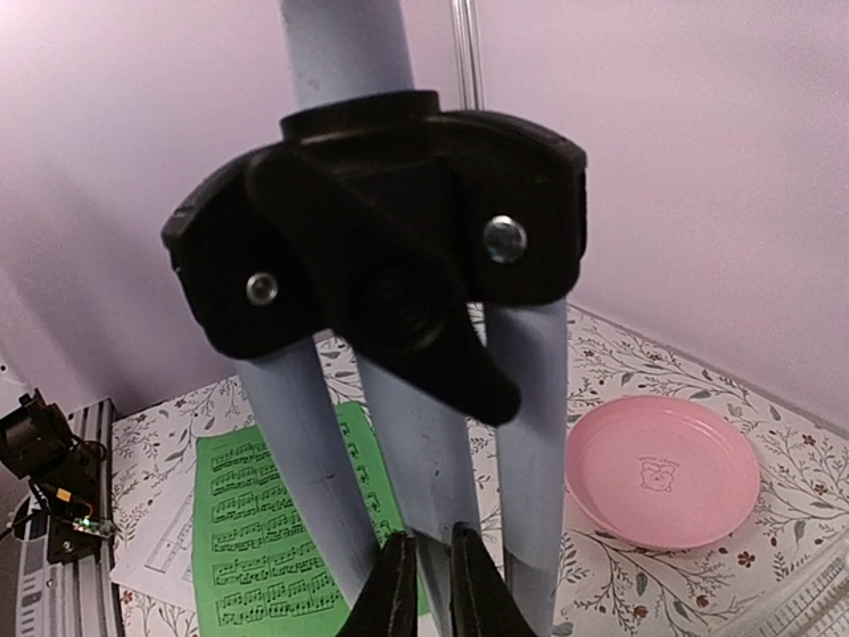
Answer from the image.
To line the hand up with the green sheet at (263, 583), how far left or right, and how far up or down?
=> 14.0 centimeters left; 25.5 centimeters down
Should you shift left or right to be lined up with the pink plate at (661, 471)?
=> right
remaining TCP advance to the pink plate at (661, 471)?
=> 21.7 centimeters
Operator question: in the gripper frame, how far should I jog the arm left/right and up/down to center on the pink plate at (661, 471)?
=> 22.6 centimeters right; 21.0 centimeters down
